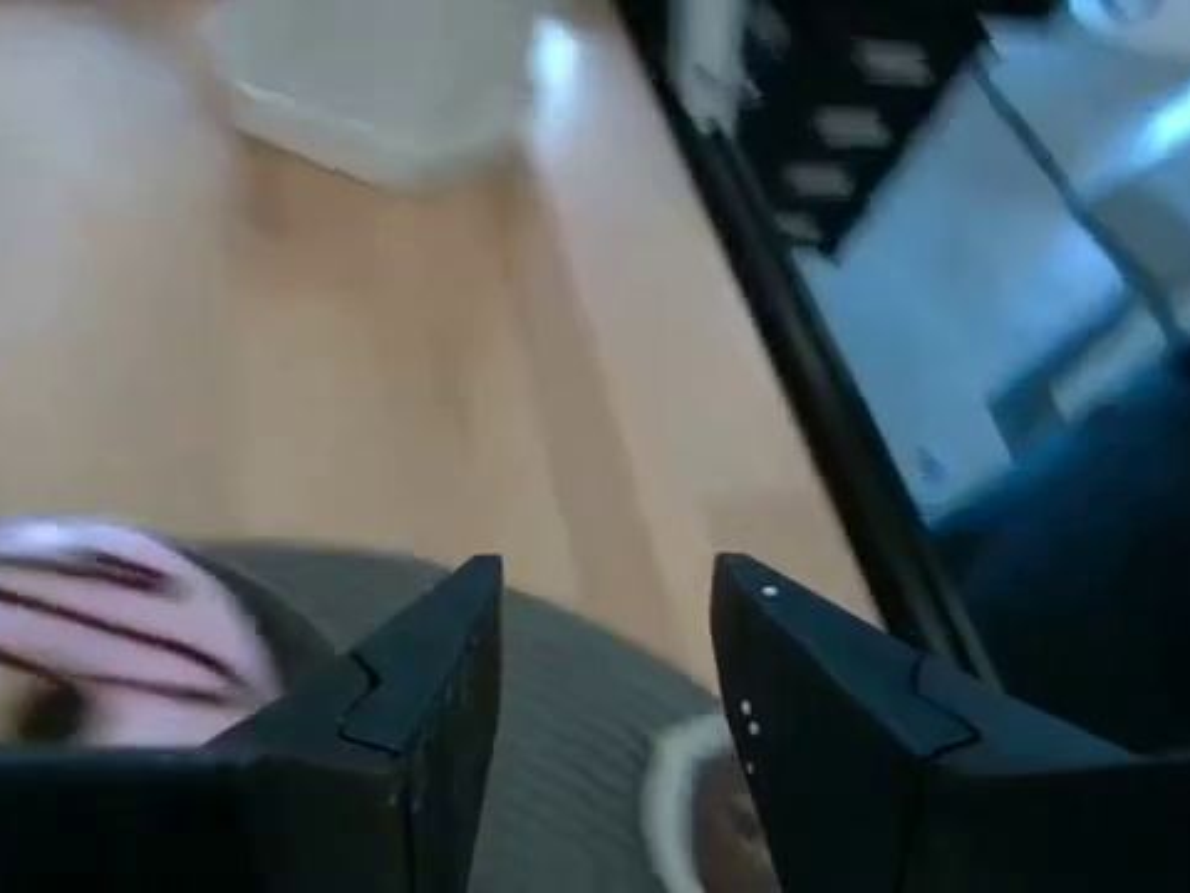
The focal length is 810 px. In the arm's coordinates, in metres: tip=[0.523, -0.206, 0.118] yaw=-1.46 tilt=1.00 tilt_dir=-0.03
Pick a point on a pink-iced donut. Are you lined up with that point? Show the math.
Pink-iced donut: pixel (33, 631)
Spot straight below the gripper: (488, 792)
Gap right in the picture ≈ -0.097 m
Gap up in the picture ≈ 0.014 m
Picture right, in the arm's axes = (cos(yaw), sin(yaw)) = (cos(-1.46), sin(-1.46)) = (0.111, -0.994)
Picture up, in the arm's axes = (-sin(yaw), cos(yaw)) = (0.994, 0.111)
Move = gap right * picture right + gap up * picture up = -0.097 * (0.111, -0.994) + 0.014 * (0.994, 0.111) = (0.003, 0.098) m
Target = tip + move = (0.523, -0.206) + (0.003, 0.098) = (0.526, -0.108) m
Distance to move = sqrt(0.003^2 + 0.098^2) = 0.098 m
Lined up (within 0.02 m)? 0.098 >= 0.02, so no
